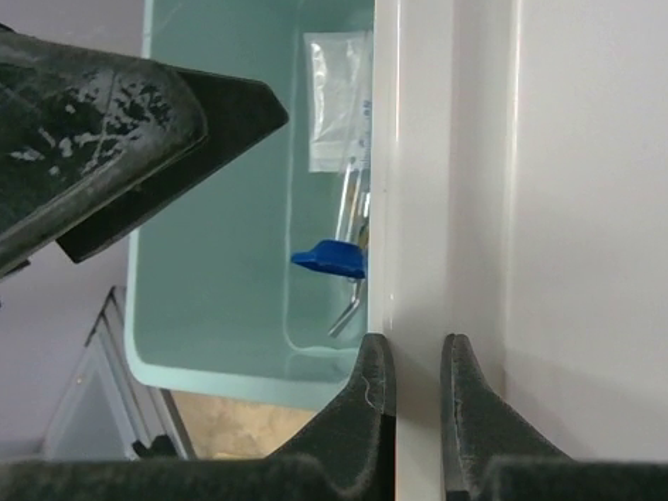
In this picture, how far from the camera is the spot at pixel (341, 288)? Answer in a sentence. It's 45.0cm away.
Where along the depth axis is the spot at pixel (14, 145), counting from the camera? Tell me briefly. Close to 10.2cm.
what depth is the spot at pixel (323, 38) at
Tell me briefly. 44.1cm from the camera.
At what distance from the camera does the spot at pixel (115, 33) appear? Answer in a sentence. It's 55.3cm away.
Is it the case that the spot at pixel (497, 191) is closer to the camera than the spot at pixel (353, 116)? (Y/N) Y
